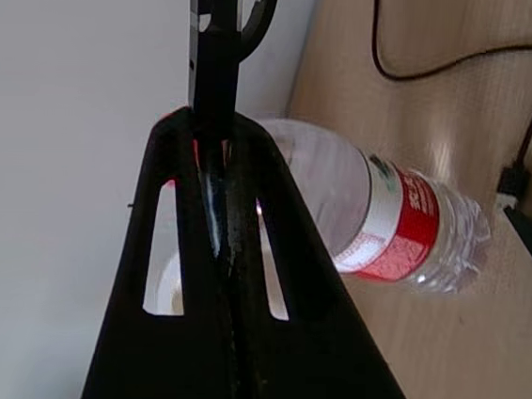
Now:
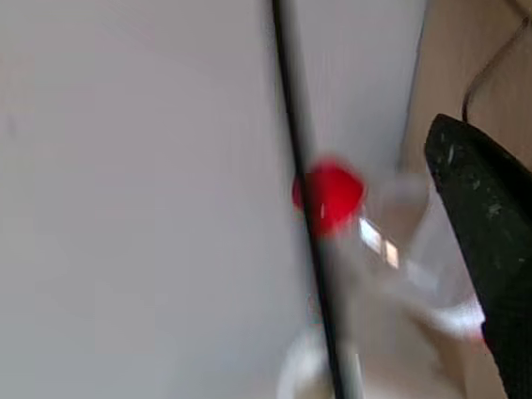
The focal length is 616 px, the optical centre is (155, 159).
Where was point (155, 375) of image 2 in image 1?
[34, 284]
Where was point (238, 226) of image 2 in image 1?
[124, 123]
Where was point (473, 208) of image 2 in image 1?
on the gripper
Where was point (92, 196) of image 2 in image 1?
out of view
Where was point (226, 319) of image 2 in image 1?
[110, 221]
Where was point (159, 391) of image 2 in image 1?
[39, 300]
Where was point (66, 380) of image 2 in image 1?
out of view
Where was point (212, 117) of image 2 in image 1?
out of view
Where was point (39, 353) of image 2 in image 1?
out of view
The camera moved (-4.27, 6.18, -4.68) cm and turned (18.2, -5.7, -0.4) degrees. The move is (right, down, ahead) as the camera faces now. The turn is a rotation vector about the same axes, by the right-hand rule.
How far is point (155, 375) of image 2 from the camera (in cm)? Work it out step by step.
In image 1: (34, 284)
Lens distortion: small
Corrected for the turn = (34, 284) rotated by (-18.2, 5.7, 0.4) degrees = (84, 505)
Disparity in y = 505 - 375 = 130 px
Pixels from centre = 505 - 159 = 346 px
Depth = (focal length * move down - pixels from centre * move ahead) / disparity = (616 * 6.18 - 346 * (-4.68)) / 130 = (3806.88 - (-1619.28)) / 130 = 5426.16 / 130 = 41.7 cm
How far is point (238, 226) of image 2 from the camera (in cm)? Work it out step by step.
In image 1: (124, 123)
Lens distortion: small
Corrected for the turn = (124, 123) rotated by (-18.2, 5.7, 0.4) degrees = (185, 323)
Disparity in y = 323 - 226 = 97 px
Pixels from centre = 323 - 159 = 164 px
Depth = (focal length * move down - pixels from centre * move ahead) / disparity = (616 * 6.18 - 164 * (-4.68)) / 97 = (3806.88 - (-767.52)) / 97 = 4574.4 / 97 = 47.2 cm
